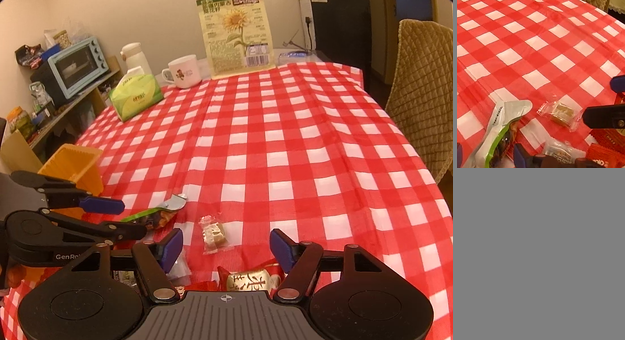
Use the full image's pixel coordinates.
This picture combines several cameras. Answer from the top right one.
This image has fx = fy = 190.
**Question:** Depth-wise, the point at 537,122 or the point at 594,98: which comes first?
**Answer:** the point at 537,122

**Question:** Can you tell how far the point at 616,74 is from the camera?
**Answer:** 286 mm

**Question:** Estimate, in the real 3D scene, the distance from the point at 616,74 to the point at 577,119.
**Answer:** 115 mm

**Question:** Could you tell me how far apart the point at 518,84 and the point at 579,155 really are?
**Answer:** 114 mm

